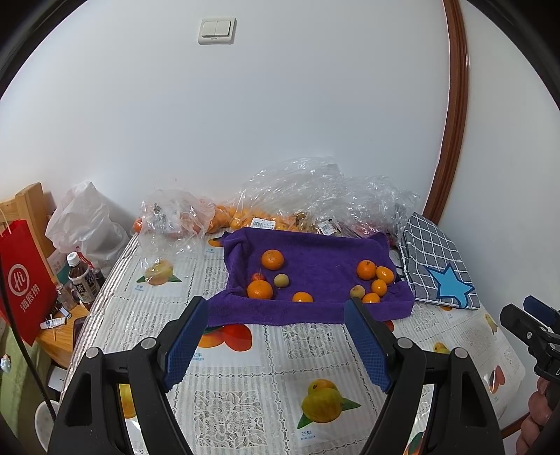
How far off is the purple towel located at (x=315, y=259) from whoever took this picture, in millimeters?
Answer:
459 mm
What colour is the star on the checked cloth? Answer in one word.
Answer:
Blue
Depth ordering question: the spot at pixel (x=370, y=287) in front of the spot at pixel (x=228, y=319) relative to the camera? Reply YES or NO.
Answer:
NO
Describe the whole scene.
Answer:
A table with a fruit-patterned cover stands against a pale wall, with a purple cloth spread on it and several small round fruits on top. Clear plastic bags, some with orange fruit inside, sit behind the cloth, and a checked cloth lies to the right. Dark gripper fingers reach in from the bottom of the view, and bottles and a red bag are off to the left.
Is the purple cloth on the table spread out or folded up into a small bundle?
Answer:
The purple cloth is spread out on the table.
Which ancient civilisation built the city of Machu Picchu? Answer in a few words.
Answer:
The Inca
